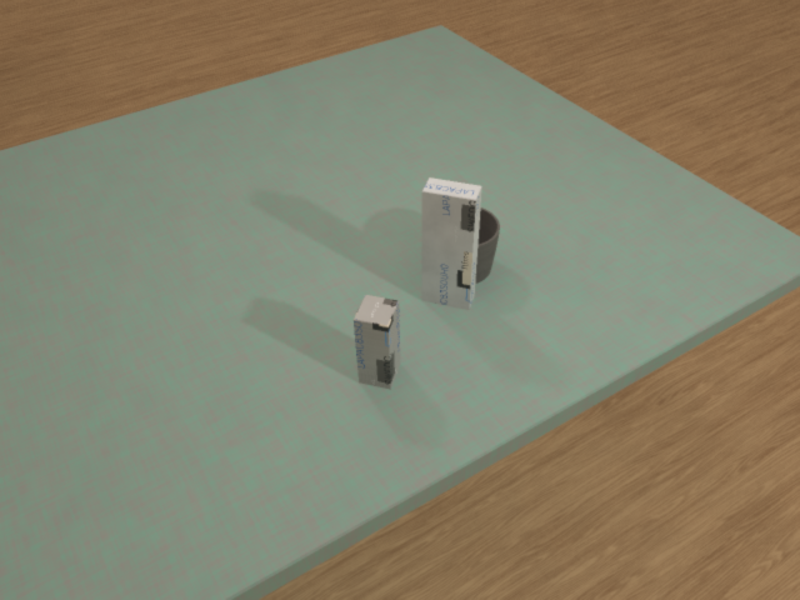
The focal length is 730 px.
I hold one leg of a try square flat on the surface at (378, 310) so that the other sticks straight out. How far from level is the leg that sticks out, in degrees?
90
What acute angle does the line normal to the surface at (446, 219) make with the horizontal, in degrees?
0
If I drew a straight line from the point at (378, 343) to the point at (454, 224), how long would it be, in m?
0.16
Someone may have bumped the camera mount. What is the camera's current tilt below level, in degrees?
43
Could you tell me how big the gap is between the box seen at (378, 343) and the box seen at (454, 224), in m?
0.11
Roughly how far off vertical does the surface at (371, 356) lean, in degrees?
0
